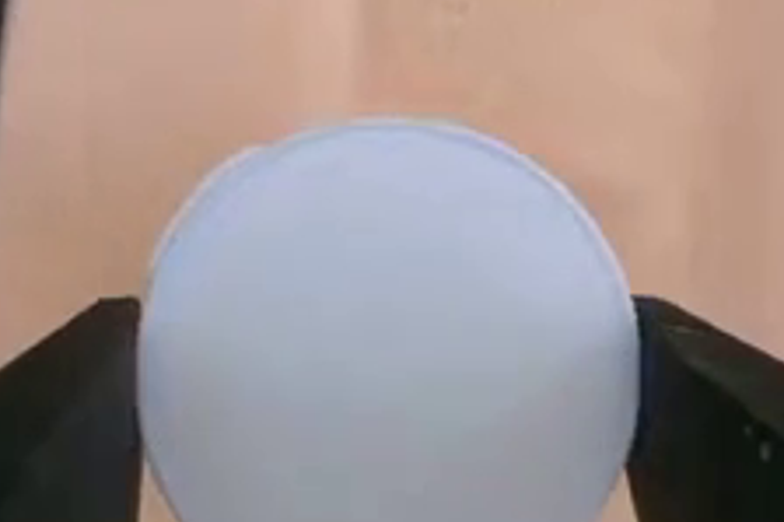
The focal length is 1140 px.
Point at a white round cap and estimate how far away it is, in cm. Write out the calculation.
Position in the image: (390, 313)
Edges: (141, 373), (638, 373)
Apparent size = 638 - 141 = 497 px
Actual size ≈ 4.2 cm
Depth = focal length × actual size / apparent size = 1140 × 4.2 / 497 = 9.6 cm
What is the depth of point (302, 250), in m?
0.095
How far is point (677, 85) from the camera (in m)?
0.166
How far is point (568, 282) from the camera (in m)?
0.096
